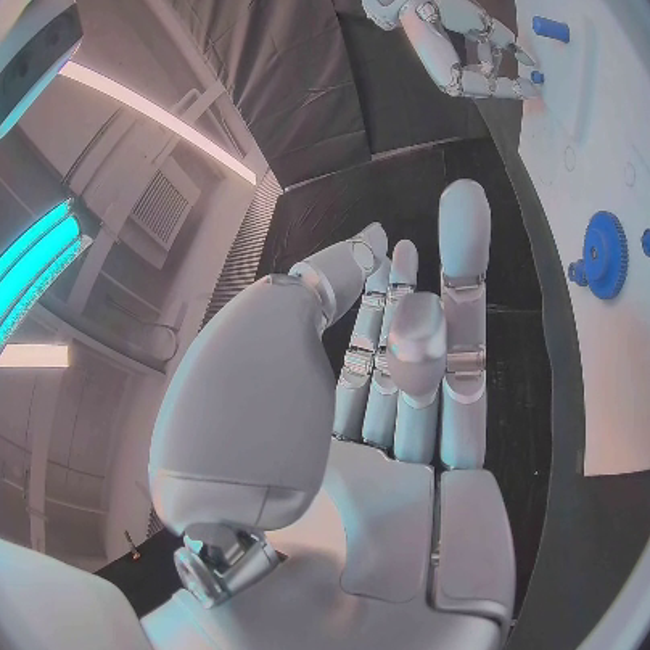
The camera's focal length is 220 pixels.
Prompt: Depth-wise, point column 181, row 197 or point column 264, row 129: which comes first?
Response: point column 264, row 129

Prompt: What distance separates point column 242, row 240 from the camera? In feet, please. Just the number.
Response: 5.0

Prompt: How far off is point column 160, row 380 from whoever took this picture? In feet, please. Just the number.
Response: 4.4

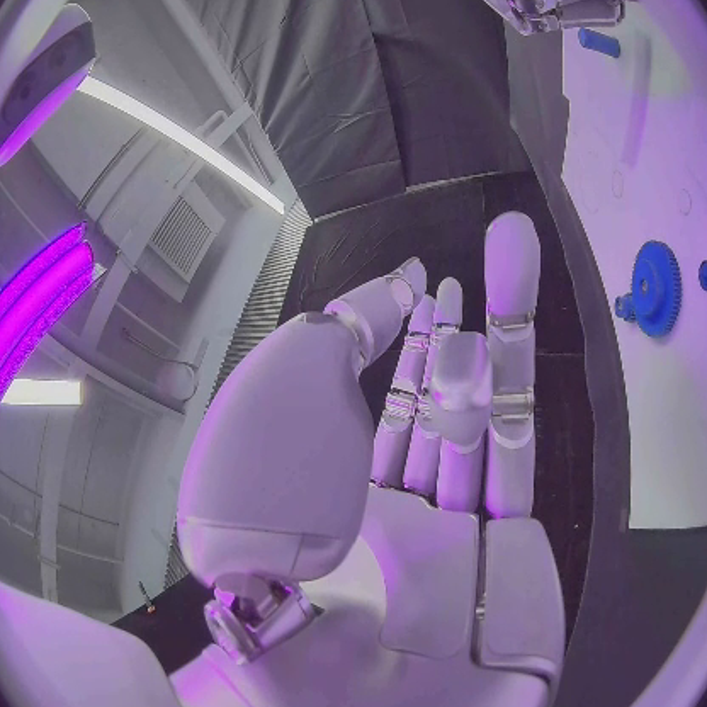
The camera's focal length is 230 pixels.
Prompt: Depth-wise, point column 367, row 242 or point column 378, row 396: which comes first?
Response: point column 378, row 396

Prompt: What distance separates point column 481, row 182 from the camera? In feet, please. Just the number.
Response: 3.1

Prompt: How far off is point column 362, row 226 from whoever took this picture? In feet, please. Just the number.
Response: 4.0

